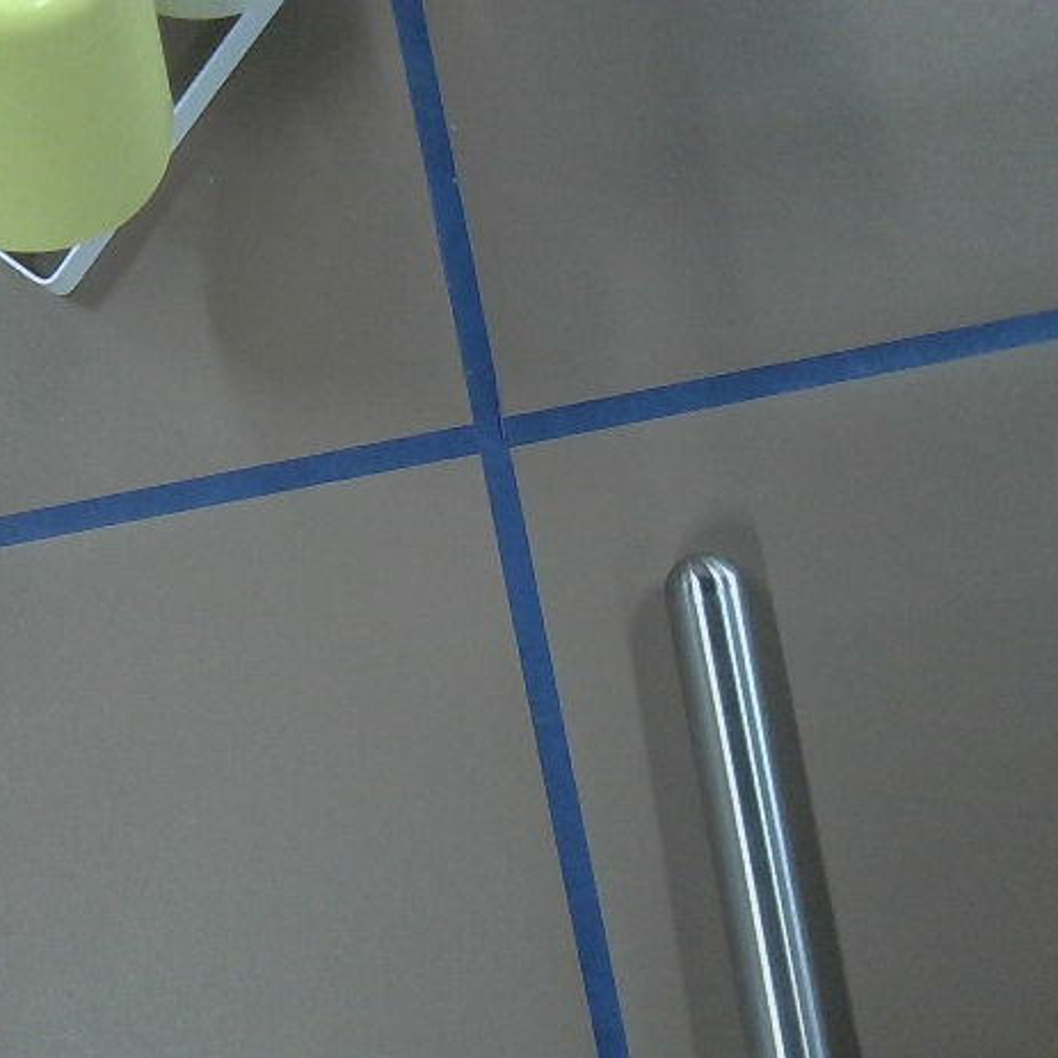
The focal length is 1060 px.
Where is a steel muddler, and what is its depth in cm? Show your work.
Position in the image: (757, 844)
Opposite edges: (713, 835), (787, 822)
Size in pixels = sqrt((787 - 713)**2 + (835 - 822)**2) = 75 px
Actual size ~ 2.3 cm
Depth = focal length * actual size / size in pixels = 1060 * 2.3 / 75 = 32.5 cm
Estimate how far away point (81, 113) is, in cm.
22.6
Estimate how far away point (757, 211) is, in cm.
34.2
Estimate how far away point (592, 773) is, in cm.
34.1
